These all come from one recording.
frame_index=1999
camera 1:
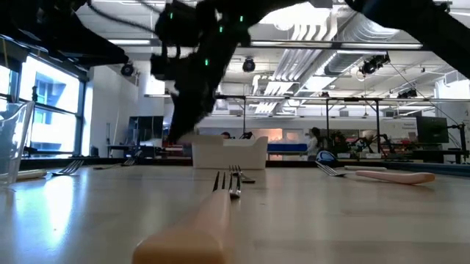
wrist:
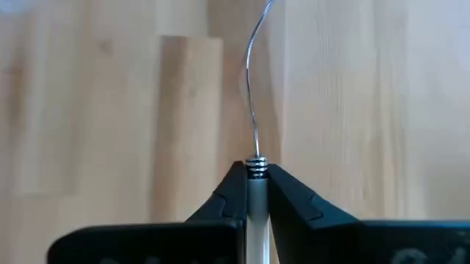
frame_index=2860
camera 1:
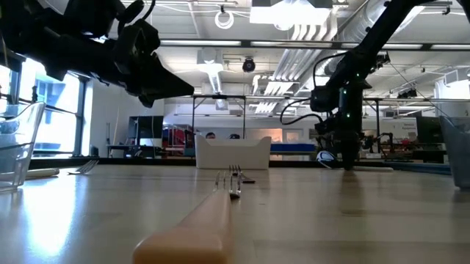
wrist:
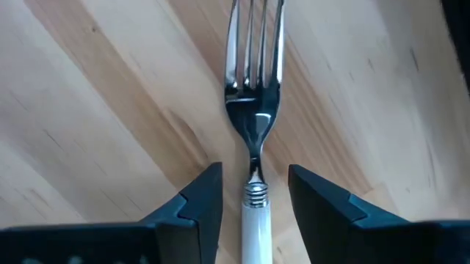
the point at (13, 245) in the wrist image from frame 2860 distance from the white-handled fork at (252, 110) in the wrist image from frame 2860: 84mm
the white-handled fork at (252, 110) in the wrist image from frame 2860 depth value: 104mm
